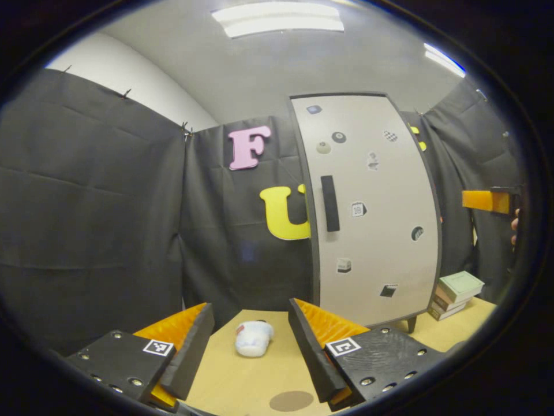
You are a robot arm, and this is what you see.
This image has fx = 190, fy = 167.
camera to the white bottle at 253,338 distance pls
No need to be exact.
46 centimetres.
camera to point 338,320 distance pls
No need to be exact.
10 centimetres.
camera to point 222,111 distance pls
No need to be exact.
266 centimetres.
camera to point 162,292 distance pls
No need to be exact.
77 centimetres.
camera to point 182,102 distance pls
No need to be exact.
184 centimetres.
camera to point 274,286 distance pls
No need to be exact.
95 centimetres.
